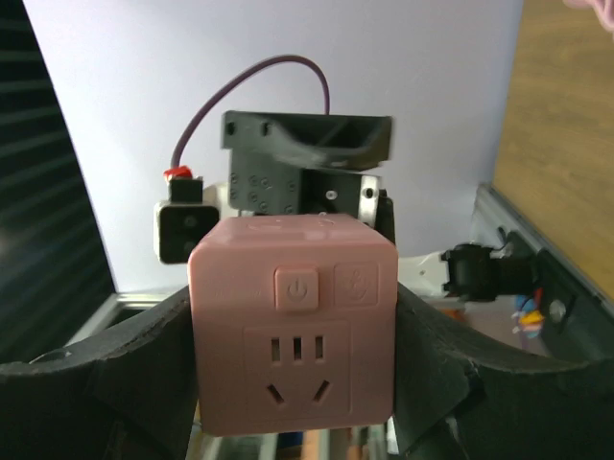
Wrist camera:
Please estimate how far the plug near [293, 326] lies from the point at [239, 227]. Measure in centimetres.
About 4.0 cm apart.

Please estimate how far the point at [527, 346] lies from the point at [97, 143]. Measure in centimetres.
About 91.3 cm apart.

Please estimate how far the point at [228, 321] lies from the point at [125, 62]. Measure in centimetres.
About 80.0 cm apart.

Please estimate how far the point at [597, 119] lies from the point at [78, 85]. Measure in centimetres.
About 87.8 cm apart.

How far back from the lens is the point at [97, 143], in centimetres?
It's 80.6 cm away.

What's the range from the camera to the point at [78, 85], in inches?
Close to 29.7 in.

